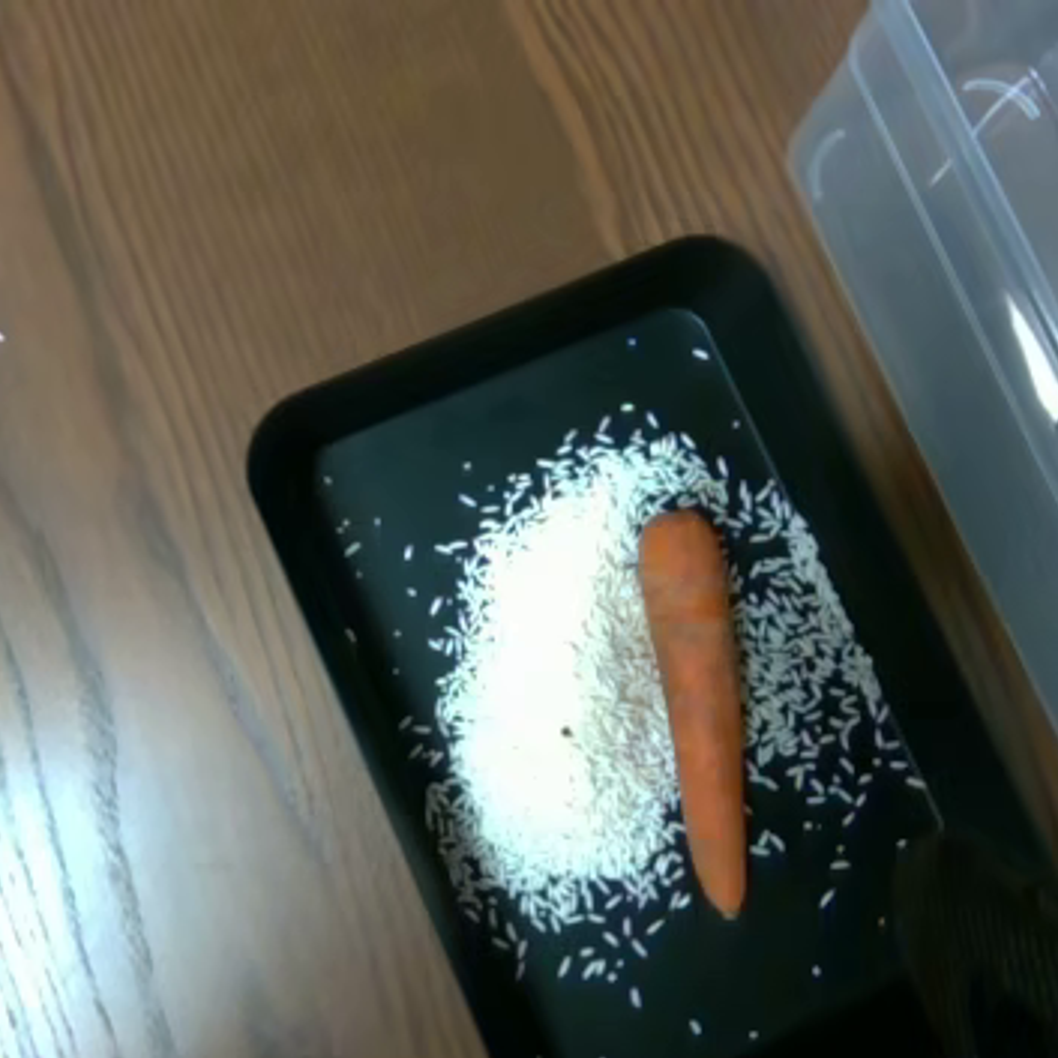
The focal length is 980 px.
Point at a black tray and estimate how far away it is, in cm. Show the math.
Pixel: (439, 421)
Endpoints: (395, 824), (921, 599)
Size in pixels = √((921 - 395)² + (824 - 599)²) = 572 px
True size ≈ 20.1 cm
Distance from the camera = focal length × true size / size in pixels = 980 × 20.1 / 572 = 34.4 cm
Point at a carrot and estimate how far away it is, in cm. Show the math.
Pixel: (684, 567)
Endpoints: (675, 514), (730, 915)
Size in pixels = √((730 - 675)² + (915 - 514)²) = 405 px
True size ≈ 13.8 cm
Distance from the camera = focal length × true size / size in pixels = 980 × 13.8 / 405 = 33.4 cm
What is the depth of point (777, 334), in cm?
34.6
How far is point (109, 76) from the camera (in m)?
0.369
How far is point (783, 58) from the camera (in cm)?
38.2
